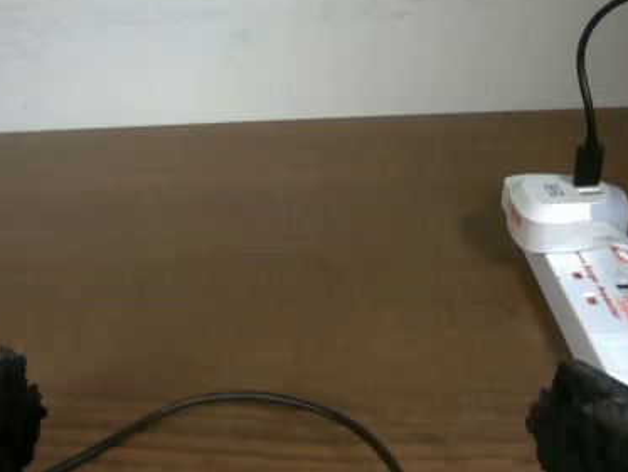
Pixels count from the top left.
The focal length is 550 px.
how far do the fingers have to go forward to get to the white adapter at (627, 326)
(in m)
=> Around 0.164 m.
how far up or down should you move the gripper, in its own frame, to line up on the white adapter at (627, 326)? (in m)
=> Down by 0.121 m.
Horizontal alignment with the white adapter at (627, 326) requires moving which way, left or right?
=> Right.
